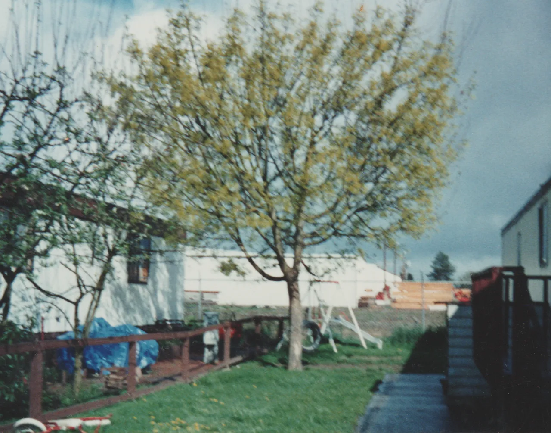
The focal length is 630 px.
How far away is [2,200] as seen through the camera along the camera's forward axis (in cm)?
759

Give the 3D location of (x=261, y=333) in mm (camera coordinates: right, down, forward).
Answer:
(-387, 3343, 18078)

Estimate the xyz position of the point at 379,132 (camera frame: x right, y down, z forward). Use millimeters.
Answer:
(1963, -1587, 11906)

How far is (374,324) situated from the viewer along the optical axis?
73.3 ft

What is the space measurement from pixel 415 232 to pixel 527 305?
5814 millimetres

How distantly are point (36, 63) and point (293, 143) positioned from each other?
578 centimetres

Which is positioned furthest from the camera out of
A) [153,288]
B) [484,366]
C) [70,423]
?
[153,288]

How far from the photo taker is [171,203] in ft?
38.9

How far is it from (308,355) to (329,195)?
19.7 feet

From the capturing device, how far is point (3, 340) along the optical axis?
710 centimetres

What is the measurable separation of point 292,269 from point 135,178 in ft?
14.8

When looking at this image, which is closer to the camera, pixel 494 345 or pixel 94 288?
pixel 494 345

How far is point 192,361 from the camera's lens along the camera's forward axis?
14586 millimetres

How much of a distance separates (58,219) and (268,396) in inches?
185

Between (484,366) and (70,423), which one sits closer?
(70,423)

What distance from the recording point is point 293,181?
1214 centimetres

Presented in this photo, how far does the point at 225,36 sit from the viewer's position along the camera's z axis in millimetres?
12266

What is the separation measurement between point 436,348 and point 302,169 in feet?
27.1

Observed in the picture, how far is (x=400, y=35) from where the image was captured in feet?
40.3

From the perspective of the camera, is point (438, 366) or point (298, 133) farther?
point (438, 366)

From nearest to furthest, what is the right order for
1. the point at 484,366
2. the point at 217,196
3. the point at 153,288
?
the point at 484,366, the point at 217,196, the point at 153,288

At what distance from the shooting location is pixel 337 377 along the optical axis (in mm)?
12320

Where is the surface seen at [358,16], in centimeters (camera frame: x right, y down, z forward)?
(160, -385, 1218)
